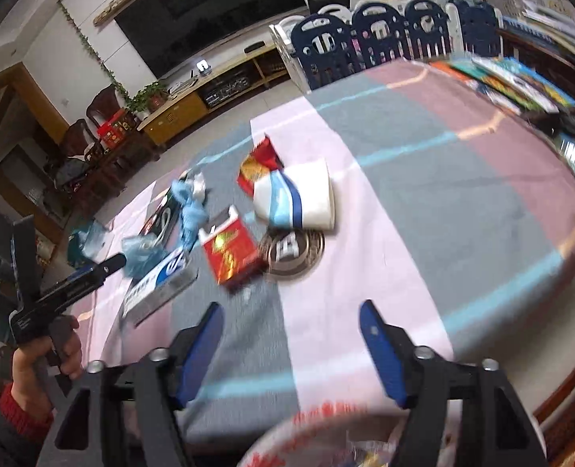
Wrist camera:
**Question:** I need to know which is nearer the camera, the point at [215, 199] or the point at [224, 441].
**Answer:** the point at [224, 441]

**Question:** Is the point at [392, 345] nearer to the camera than the point at [289, 169], or the other way round?
**Answer:** the point at [392, 345]

**Question:** Please compare the point at [221, 421] and the point at [186, 107] and say which is nearer to the camera.
**Answer:** the point at [221, 421]

